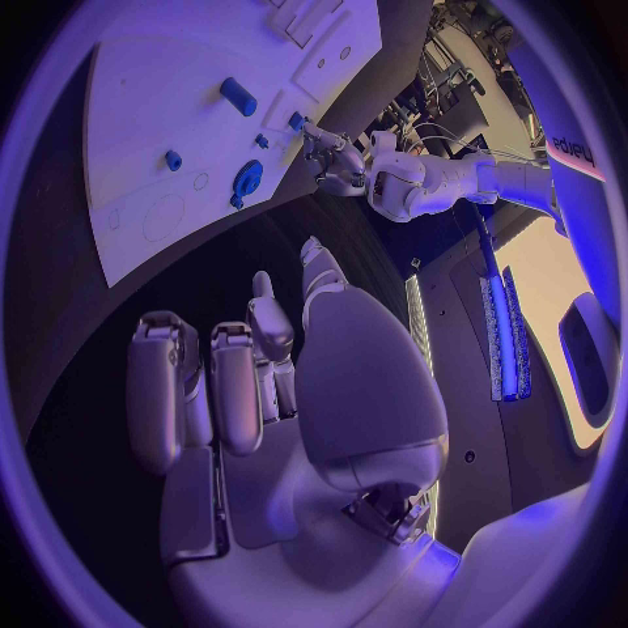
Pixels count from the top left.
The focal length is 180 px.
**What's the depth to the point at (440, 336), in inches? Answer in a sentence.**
The estimated depth of the point at (440, 336) from the camera is 59.4 in.

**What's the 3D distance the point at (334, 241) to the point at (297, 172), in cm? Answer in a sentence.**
Measured point to point, the point at (334, 241) and the point at (297, 172) are 109.3 cm apart.

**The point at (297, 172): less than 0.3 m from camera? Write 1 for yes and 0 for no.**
0

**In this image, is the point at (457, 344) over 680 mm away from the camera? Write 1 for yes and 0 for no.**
1

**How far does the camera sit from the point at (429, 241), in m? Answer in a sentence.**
Measured from the camera, the point at (429, 241) is 2.303 m away.

